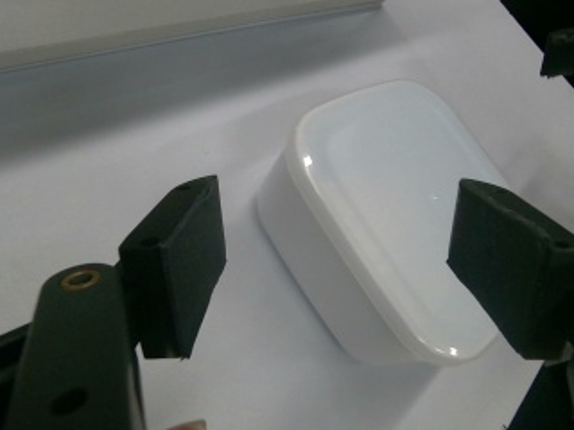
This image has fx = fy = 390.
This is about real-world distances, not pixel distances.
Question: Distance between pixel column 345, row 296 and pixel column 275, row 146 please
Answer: The distance is about 4.1 inches.

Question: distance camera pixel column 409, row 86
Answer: 7.8 inches or so.

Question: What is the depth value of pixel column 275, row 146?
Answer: About 9.1 inches from the camera.

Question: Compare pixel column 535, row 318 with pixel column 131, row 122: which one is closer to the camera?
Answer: Closer: pixel column 535, row 318

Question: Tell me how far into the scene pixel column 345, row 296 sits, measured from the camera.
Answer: Somewhere near 6.6 inches.

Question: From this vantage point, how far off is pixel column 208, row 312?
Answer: Somewhere near 7.0 inches.

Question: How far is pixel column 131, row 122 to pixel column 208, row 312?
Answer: That's roughly 4.1 inches.

